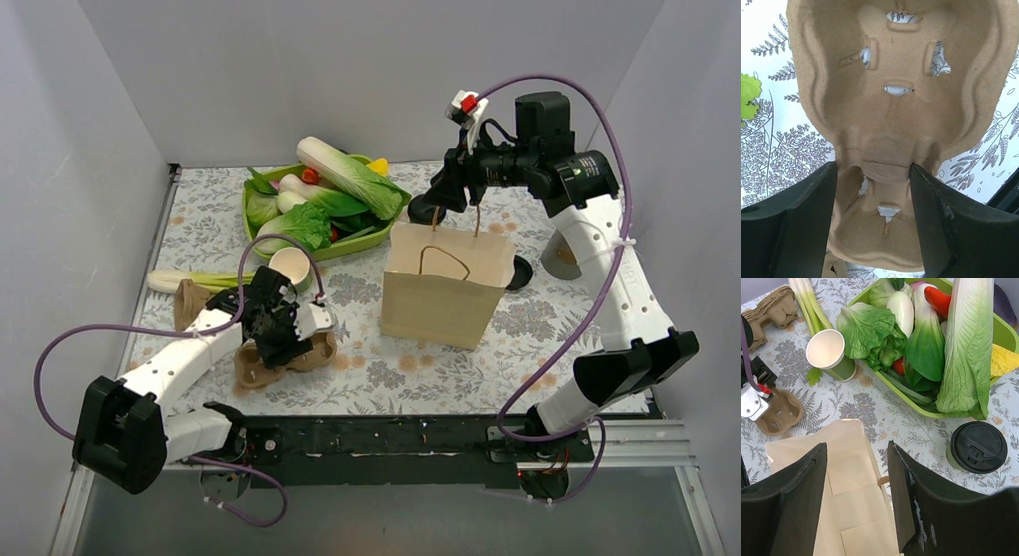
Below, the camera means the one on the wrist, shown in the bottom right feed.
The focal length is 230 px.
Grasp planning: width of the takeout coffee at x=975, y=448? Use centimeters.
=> Something like 9.0 cm.
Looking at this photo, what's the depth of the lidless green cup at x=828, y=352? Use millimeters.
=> Its depth is about 482 mm.
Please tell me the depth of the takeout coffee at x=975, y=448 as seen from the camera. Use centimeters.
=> Approximately 37.8 cm.
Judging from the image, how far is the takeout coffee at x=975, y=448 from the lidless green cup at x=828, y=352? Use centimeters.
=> ~33.6 cm
